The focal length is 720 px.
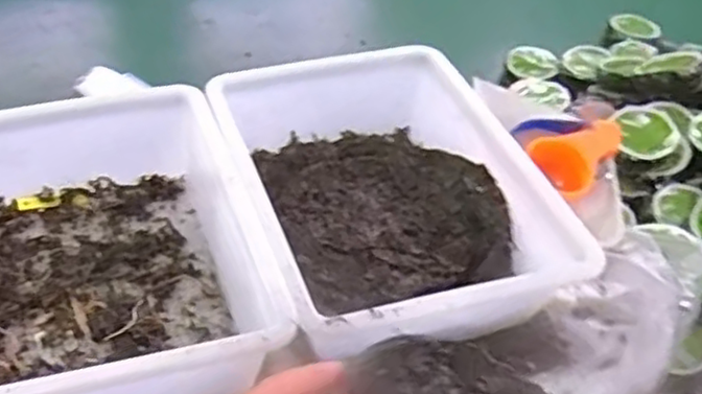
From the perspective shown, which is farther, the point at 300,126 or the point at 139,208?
the point at 300,126

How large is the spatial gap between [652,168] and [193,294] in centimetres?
152.9

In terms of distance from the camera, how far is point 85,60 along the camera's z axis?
8.302 ft

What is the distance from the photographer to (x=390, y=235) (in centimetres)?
74.1

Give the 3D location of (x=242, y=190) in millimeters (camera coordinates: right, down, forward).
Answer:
(-101, -6, 656)

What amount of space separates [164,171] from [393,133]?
0.297 meters

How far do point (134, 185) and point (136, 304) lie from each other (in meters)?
0.185

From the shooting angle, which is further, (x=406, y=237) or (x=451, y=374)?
(x=406, y=237)

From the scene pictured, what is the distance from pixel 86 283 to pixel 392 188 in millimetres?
337

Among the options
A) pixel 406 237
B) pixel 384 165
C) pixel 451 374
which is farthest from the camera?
pixel 384 165

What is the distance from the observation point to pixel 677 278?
0.810 meters

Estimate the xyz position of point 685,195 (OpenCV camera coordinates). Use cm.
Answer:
(80.2, 0.1, 187.1)

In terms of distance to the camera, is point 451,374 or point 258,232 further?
point 258,232

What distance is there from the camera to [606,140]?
892 millimetres

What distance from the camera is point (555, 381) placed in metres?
0.701

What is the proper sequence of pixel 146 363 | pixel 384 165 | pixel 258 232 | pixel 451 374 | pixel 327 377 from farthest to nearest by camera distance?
pixel 384 165
pixel 258 232
pixel 146 363
pixel 451 374
pixel 327 377

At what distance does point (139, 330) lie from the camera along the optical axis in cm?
64.6

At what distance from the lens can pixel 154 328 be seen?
2.147 ft

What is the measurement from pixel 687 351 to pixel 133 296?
1.368m

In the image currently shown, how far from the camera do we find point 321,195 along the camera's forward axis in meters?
0.772

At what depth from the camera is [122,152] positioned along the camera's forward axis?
786 millimetres

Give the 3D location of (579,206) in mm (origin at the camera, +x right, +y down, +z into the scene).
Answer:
(257, 12, 865)

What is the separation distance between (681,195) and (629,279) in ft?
3.991
